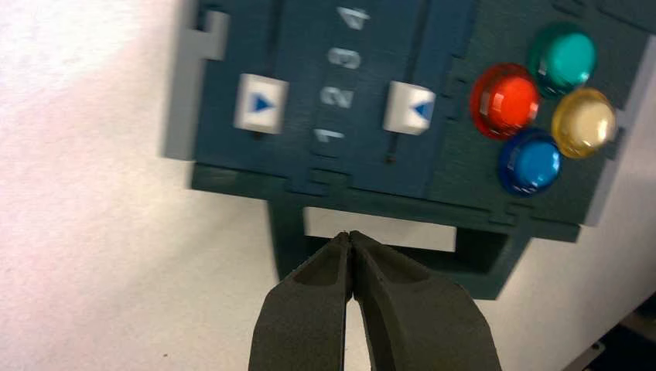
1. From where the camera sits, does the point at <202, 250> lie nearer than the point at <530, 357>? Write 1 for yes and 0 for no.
1
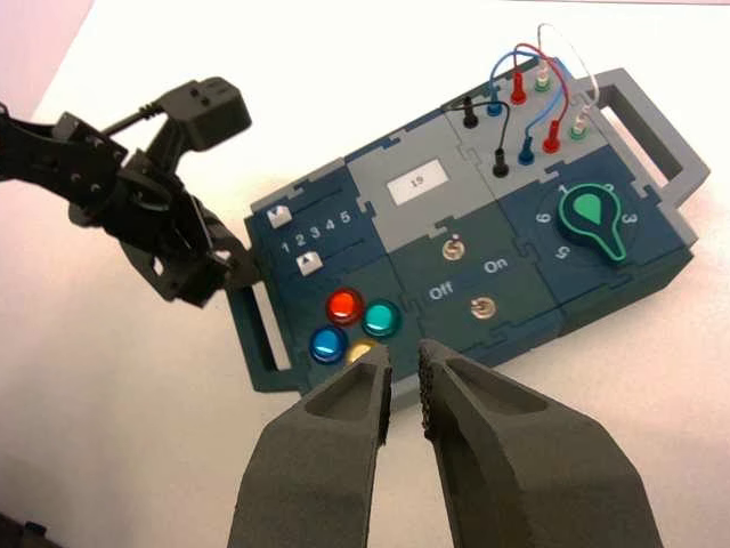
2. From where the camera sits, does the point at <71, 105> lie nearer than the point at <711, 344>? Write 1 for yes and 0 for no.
0
